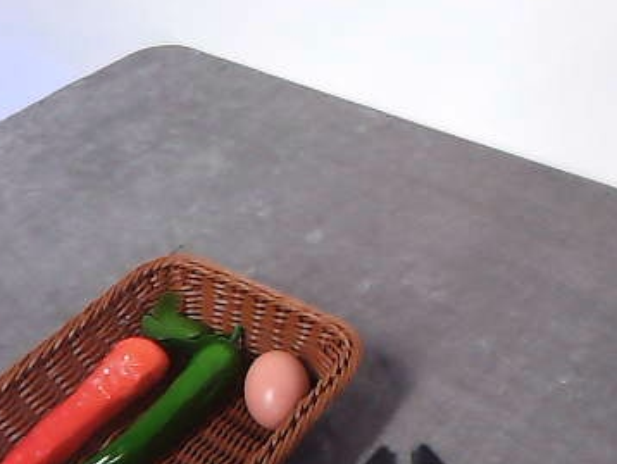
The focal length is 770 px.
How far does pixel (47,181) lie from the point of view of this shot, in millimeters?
821mm
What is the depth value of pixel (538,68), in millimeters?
697mm
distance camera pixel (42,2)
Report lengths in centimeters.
118.8cm
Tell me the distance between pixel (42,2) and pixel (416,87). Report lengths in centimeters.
64.1cm
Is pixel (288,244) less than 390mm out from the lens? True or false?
false
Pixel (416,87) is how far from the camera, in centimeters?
80.7cm
